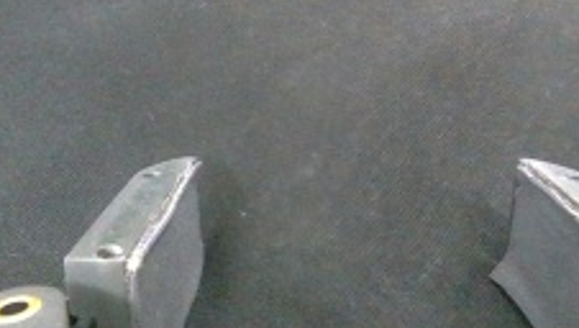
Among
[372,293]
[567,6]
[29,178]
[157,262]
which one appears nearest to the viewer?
[157,262]

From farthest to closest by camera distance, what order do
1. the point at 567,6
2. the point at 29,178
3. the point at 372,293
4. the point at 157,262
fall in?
the point at 567,6, the point at 29,178, the point at 372,293, the point at 157,262

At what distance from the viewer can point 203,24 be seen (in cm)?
17.8

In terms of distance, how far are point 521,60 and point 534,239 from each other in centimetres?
8.6

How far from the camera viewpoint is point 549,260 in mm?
89

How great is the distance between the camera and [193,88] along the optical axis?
0.546 ft

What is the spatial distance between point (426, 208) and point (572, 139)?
1.89 inches

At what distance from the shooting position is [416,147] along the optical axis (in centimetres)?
14.1

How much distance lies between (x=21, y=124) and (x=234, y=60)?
0.210 feet

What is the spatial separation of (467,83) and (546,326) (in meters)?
0.085

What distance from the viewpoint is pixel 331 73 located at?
164 millimetres

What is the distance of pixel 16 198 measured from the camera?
140 millimetres

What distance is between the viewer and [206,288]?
115 millimetres

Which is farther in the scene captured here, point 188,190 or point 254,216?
point 254,216

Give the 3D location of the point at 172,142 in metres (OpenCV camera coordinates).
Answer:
(-0.032, -0.006, 0.154)

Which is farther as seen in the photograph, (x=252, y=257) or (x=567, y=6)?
(x=567, y=6)

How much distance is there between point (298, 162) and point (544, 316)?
70 mm

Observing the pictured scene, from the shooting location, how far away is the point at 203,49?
0.568 feet

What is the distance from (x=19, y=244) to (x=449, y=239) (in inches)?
3.85

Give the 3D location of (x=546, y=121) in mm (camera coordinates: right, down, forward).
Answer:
(69, -11, 148)

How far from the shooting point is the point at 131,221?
8.1 cm

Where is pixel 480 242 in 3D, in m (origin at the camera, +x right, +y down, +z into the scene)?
(0.041, 0.017, 0.119)

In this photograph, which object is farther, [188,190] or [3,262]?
[3,262]
